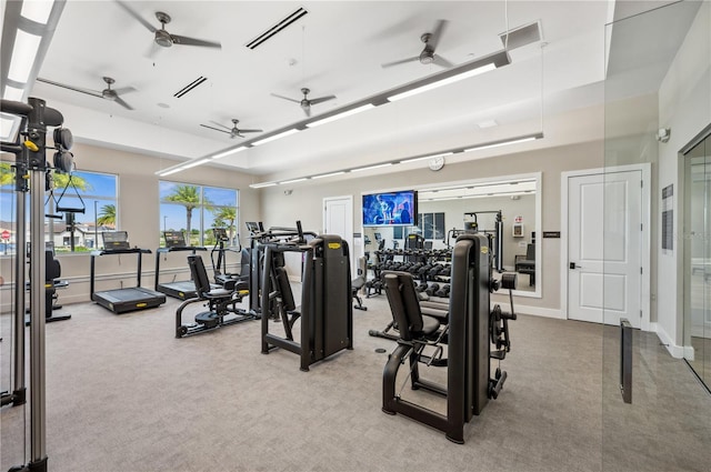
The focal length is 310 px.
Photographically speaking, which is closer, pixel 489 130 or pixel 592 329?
pixel 592 329

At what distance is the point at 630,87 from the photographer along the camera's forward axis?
2484 millimetres

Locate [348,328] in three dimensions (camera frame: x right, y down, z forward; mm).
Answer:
(-89, 1142, 3787)

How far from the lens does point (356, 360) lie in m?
3.51

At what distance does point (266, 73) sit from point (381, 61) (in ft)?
6.19

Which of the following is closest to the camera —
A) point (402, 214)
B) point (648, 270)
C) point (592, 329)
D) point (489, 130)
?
point (648, 270)

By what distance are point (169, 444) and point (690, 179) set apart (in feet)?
16.0

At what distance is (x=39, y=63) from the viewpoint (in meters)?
2.87

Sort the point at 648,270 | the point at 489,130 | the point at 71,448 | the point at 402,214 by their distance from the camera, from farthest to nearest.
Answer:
the point at 402,214, the point at 489,130, the point at 648,270, the point at 71,448

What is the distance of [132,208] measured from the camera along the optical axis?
746 cm

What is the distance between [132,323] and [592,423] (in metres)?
6.01

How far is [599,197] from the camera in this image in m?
4.96

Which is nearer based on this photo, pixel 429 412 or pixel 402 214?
pixel 429 412

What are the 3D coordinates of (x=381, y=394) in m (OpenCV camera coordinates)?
(0.24, 1.44, 2.78)

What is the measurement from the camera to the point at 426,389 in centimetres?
282

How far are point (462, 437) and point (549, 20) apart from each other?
4.55m

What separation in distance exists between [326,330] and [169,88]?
520 centimetres

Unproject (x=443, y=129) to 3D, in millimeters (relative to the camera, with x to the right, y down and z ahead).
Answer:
(1765, -2131, 6109)

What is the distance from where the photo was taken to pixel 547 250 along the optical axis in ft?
17.7

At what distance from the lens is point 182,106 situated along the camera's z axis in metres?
6.27

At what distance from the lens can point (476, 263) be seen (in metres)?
2.32

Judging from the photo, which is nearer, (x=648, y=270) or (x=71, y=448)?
(x=71, y=448)

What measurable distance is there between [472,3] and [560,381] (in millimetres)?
4115
